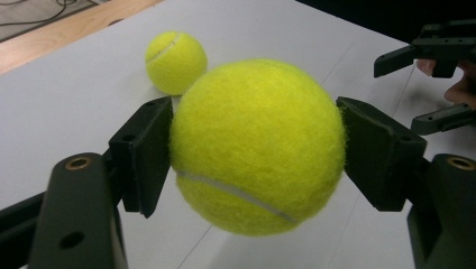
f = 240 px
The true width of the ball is 6.7 cm.
